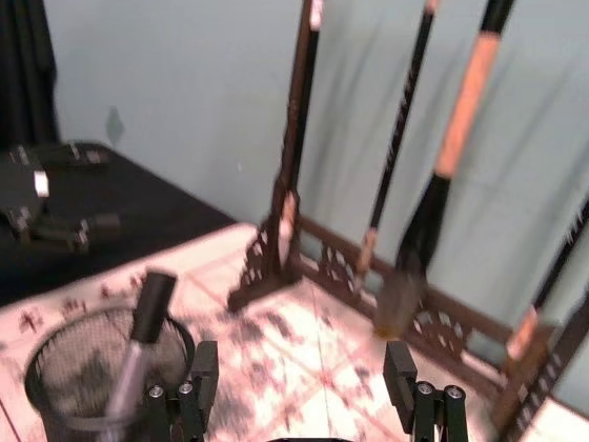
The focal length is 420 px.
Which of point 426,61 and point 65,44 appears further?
point 65,44

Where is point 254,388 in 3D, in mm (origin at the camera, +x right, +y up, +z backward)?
(-37, -153, -374)

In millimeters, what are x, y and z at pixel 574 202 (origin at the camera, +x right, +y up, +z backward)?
(224, 15, -335)

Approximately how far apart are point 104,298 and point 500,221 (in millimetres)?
415

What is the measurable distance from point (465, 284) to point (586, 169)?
0.146m

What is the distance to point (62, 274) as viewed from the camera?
483 millimetres

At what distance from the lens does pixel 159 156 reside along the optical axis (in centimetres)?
71.8

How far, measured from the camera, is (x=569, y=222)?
0.341 m

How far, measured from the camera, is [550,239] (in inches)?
13.88

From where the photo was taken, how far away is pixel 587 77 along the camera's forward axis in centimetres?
31.1

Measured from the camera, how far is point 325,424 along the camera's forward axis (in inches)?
13.75

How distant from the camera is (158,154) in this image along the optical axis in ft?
2.357

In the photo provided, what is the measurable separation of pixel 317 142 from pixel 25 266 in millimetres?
380

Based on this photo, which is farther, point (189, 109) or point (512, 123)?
point (189, 109)

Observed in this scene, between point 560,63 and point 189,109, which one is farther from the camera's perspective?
point 189,109

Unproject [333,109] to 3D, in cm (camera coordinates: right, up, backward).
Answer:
(4.4, 12.3, -46.3)

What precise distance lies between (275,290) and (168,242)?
0.190 meters

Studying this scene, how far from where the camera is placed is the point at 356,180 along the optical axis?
1.528 feet

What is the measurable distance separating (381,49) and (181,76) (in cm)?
34.1

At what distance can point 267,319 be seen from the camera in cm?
45.4

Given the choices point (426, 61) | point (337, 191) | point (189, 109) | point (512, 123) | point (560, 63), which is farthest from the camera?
point (189, 109)

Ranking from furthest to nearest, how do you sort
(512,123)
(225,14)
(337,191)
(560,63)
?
1. (225,14)
2. (337,191)
3. (512,123)
4. (560,63)

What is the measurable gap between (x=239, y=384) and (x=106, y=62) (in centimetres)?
65.5
